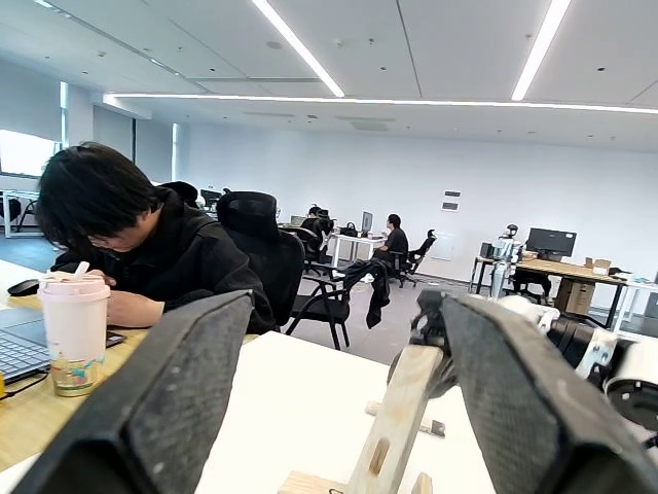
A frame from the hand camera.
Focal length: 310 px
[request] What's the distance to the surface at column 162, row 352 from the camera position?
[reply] ~61 mm
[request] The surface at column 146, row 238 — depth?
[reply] ~788 mm
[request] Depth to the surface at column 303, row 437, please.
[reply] ~446 mm
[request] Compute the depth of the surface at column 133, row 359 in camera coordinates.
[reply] ~60 mm
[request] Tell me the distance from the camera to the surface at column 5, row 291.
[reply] ~807 mm
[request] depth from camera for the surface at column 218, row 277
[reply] ~819 mm
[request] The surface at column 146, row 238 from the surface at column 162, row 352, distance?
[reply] ~863 mm
